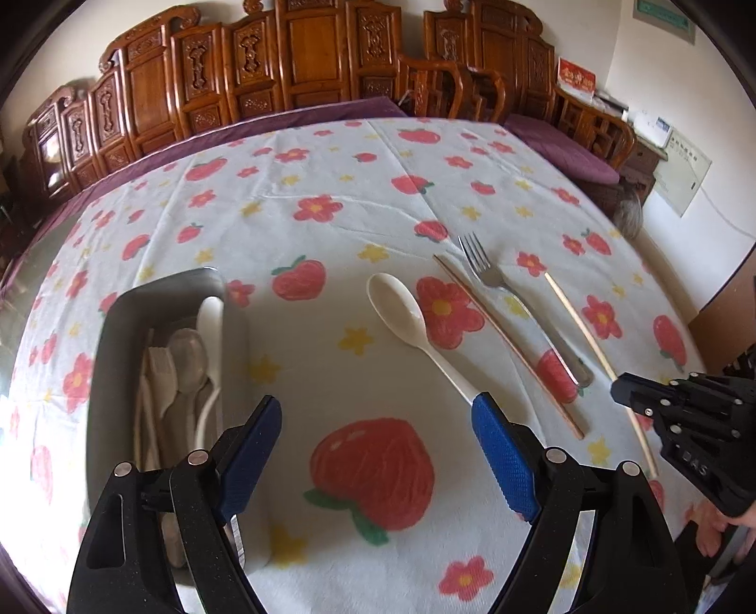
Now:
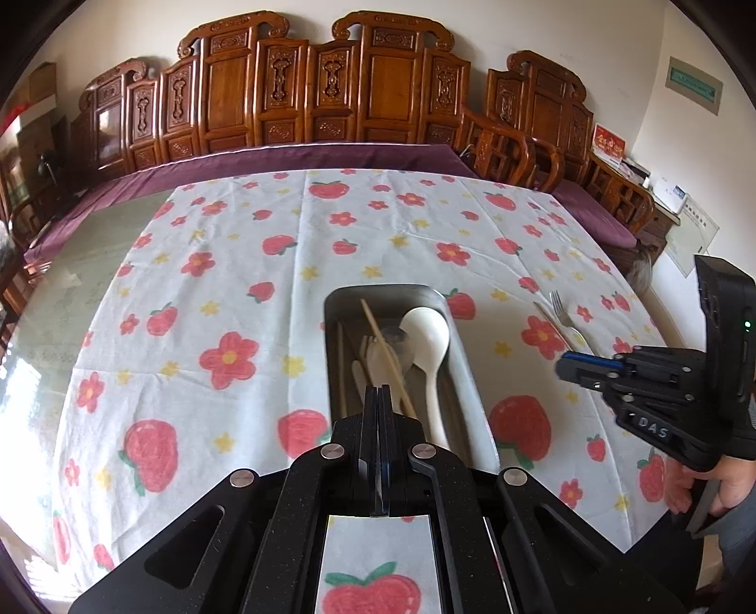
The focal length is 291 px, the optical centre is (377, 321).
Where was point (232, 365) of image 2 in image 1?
[78, 388]
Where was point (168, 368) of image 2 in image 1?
[48, 395]
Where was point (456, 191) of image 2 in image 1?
[358, 135]
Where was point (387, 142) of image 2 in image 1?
[318, 105]
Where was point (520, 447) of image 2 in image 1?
[364, 508]
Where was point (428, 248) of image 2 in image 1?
[284, 209]
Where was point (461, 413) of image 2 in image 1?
hidden
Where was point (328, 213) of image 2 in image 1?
[191, 197]
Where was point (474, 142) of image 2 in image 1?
[411, 87]
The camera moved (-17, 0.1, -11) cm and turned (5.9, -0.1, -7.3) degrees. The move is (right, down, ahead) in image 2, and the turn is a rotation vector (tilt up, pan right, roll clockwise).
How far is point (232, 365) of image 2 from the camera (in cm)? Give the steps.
Match in image 1: (78, 388)
Lens distortion: too large to triangulate
Depth by eye: about 27.9 cm
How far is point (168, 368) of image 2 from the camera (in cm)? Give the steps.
Match in image 1: (48, 395)
Lens distortion: too large to triangulate
Depth by eye: about 26.4 cm
